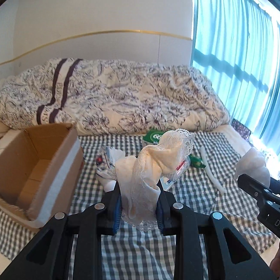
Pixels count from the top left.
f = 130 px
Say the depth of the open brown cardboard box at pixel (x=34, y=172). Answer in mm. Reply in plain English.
Estimated at 353 mm.
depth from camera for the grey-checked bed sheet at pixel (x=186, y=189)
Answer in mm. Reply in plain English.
Roughly 344 mm from the viewpoint.
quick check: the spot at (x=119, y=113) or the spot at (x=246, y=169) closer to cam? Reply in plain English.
the spot at (x=246, y=169)
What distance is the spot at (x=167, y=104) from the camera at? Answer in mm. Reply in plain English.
The spot at (x=167, y=104) sits about 604 mm away.
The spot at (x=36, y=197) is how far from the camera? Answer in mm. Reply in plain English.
Looks like 151 mm.
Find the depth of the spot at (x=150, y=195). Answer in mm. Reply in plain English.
It's roughly 86 mm from the lens.
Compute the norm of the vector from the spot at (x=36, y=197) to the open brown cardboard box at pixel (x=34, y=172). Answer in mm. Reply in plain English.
~291 mm
